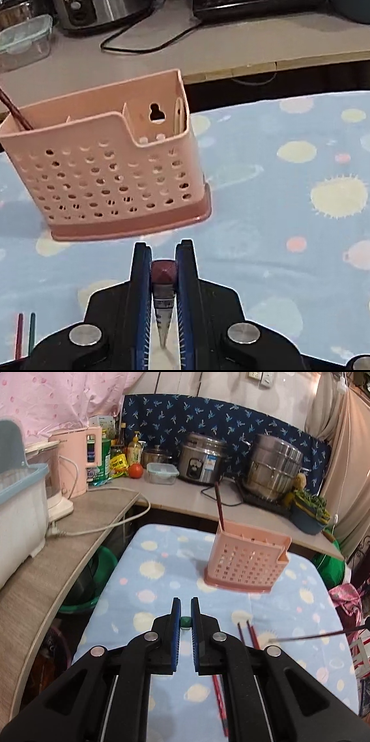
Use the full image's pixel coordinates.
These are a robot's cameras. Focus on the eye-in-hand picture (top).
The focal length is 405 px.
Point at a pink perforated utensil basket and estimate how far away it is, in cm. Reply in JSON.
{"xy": [107, 156], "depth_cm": 37.2}
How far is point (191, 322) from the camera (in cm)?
7.9
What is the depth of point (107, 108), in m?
0.410
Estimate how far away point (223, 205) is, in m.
0.425
